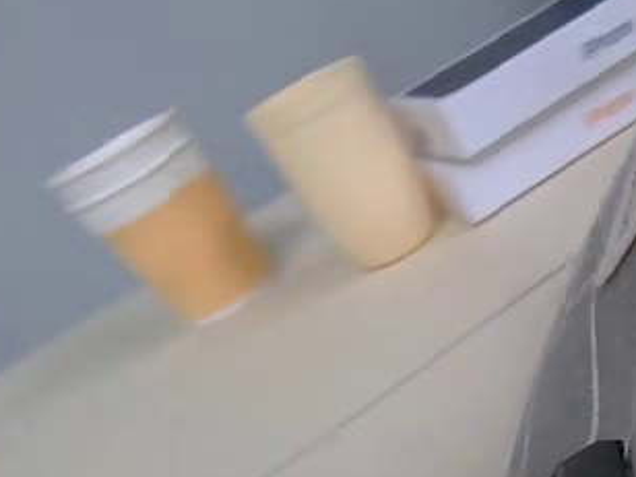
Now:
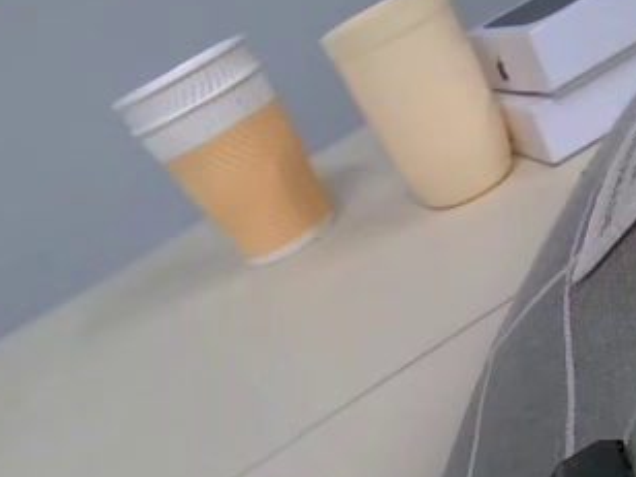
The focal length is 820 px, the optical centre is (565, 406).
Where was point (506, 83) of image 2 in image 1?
[426, 150]
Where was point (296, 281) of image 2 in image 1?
[236, 344]
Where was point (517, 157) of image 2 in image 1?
[440, 218]
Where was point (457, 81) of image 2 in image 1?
[378, 152]
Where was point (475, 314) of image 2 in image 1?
[399, 381]
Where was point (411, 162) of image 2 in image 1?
[340, 228]
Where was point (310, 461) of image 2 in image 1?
out of view
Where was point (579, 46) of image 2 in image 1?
[490, 116]
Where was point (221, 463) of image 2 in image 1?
out of view
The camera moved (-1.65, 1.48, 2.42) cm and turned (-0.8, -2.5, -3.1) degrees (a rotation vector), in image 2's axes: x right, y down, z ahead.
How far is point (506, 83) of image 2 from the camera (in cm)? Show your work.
Same point in image 1: (426, 150)
Lens distortion: small
Without the rotation = (426, 150) rotated by (0.8, 2.5, 3.1) degrees = (476, 133)
Shift in y = 133 - 83 = 50 px
Pixels from centre = 133 - 406 = -273 px
Depth = (focal length * move down - pixels from centre * move ahead) / shift = (820 * 1.48 - (-273) * 2.42) / 50 = (1213.6 - (-660.66)) / 50 = 1874.26 / 50 = 37.5 cm
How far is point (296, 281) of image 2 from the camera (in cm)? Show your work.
Same point in image 1: (236, 344)
Lens distortion: small
Without the rotation = (236, 344) rotated by (0.8, 2.5, 3.1) degrees = (280, 317)
Shift in y = 317 - 281 = 36 px
Pixels from centre = 317 - 406 = -89 px
Depth = (focal length * move down - pixels from centre * move ahead) / shift = (820 * 1.48 - (-89) * 2.42) / 36 = (1213.6 - (-215.38)) / 36 = 1428.98 / 36 = 39.7 cm
